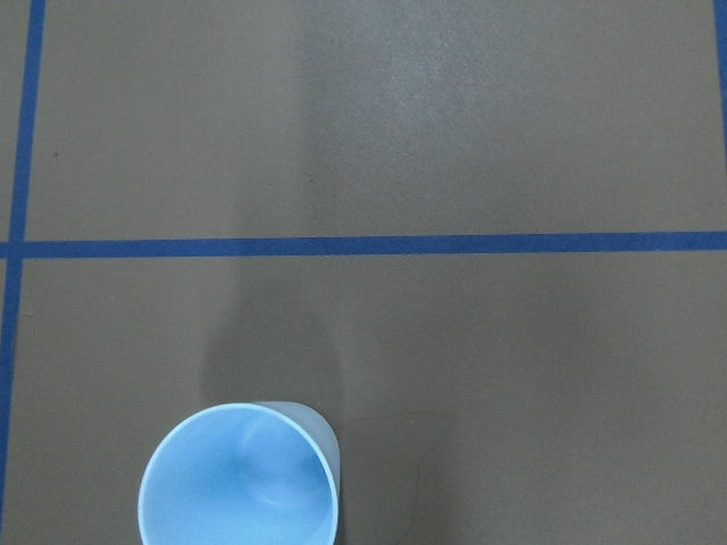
[request] what depth is point (345,397) at
(Unit: mm) No need to be exact.
[reply] 280 mm
[request] Say the depth of point (417,346). (Unit: mm) No need to be exact.
[reply] 279 mm
[request] From where this photo was taken, how far away is point (436,438), in mm? No need to be exact.
[reply] 273 mm
[request] What depth would a depth sensor at the camera report for point (620,333), in mm? No need to be exact.
[reply] 271 mm
[request] Is point (237,454) less than 600 mm out from the lens? Reply YES or NO.
[reply] YES
